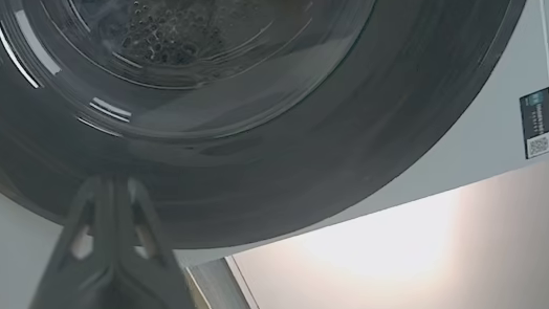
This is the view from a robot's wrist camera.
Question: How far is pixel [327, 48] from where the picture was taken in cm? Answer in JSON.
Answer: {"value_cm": 45.4}

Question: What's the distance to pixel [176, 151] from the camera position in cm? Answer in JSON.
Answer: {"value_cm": 45.7}

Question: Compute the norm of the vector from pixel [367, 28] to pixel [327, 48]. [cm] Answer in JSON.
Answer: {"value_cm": 3.7}

